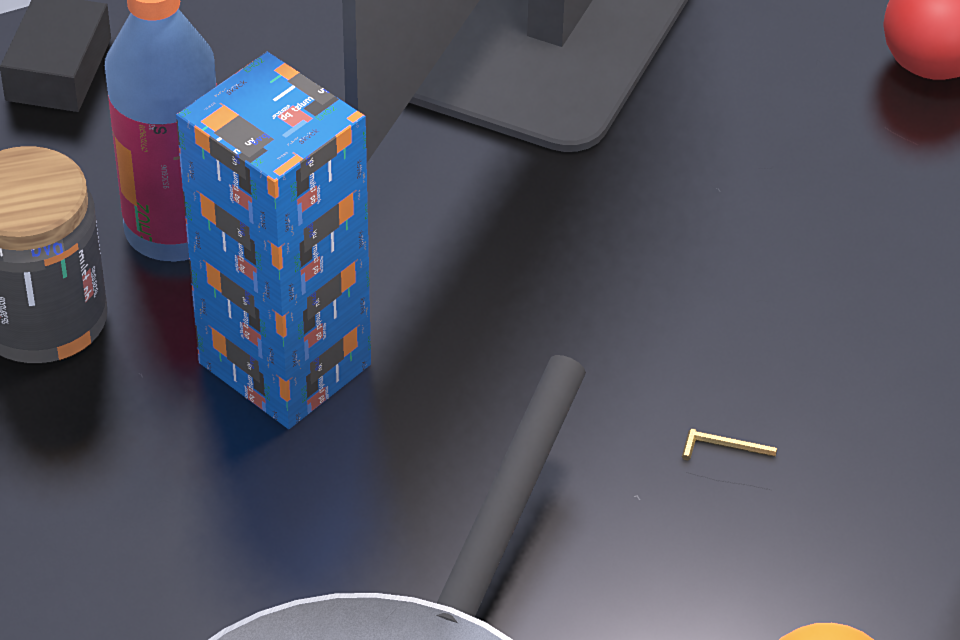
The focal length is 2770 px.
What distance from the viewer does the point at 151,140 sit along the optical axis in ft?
5.297

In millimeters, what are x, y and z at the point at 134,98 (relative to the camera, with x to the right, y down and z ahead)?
(-198, -127, 1593)

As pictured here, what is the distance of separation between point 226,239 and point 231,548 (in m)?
0.173

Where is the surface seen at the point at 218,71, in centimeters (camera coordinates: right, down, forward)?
(-17.0, -16.2, 180.4)

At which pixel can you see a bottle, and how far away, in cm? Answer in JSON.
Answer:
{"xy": [145, 123], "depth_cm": 160.5}

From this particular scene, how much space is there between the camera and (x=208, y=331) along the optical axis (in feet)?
5.259

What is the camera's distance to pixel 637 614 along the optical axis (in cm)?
151.8

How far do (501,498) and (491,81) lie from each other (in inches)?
15.08

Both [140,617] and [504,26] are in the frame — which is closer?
[140,617]

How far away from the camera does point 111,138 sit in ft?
5.779

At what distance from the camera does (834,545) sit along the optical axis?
155.2 cm

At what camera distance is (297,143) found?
57.87 inches

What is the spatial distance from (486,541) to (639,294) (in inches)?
9.97

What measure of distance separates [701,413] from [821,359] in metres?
0.085

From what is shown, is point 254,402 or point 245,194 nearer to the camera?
point 245,194

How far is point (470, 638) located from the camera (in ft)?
4.791

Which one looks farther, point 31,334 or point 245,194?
point 31,334

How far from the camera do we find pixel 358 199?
1.526m
